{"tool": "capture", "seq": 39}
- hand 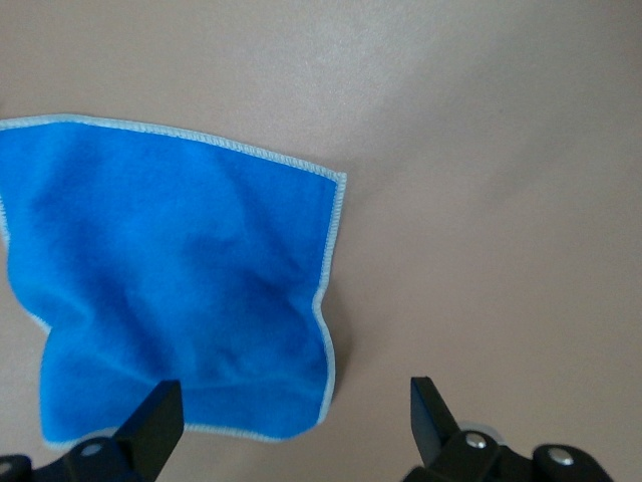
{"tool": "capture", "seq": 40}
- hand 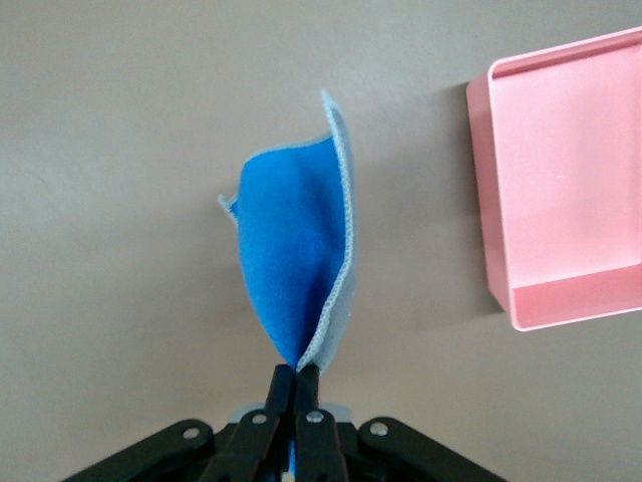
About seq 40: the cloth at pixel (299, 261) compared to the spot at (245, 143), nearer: The cloth at pixel (299, 261)
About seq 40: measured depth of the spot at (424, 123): 51 centimetres
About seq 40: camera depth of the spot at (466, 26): 48 centimetres
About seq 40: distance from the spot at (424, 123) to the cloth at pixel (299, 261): 41 centimetres
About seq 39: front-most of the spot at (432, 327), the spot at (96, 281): The spot at (96, 281)
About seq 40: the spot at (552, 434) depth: 64 centimetres
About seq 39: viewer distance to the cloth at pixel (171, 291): 25 centimetres
